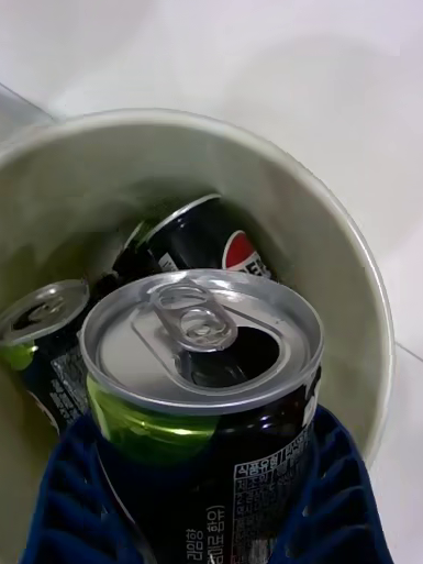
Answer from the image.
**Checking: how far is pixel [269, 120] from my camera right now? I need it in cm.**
Around 40.7 centimeters.

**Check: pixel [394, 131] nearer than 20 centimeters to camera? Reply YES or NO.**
NO.

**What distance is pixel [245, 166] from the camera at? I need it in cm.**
Around 19.5 centimeters.

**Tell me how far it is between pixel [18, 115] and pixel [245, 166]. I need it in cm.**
Around 28.3 centimeters.

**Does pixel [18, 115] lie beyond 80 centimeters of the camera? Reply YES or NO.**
NO.

